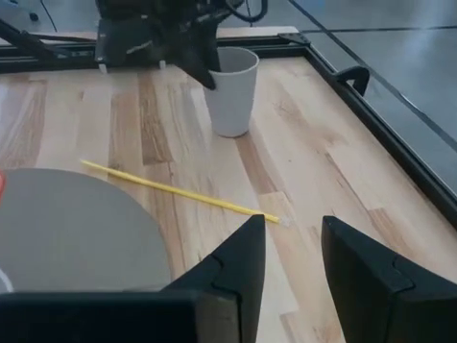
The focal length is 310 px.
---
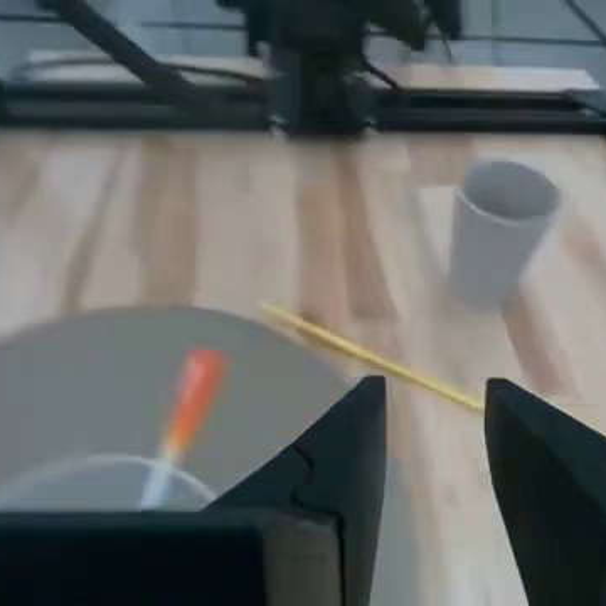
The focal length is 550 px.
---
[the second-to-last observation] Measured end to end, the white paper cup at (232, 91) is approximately 126 mm.
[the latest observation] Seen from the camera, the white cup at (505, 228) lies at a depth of 408 mm.
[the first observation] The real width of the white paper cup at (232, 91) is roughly 56 mm.
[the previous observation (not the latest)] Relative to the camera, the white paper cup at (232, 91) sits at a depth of 407 mm.
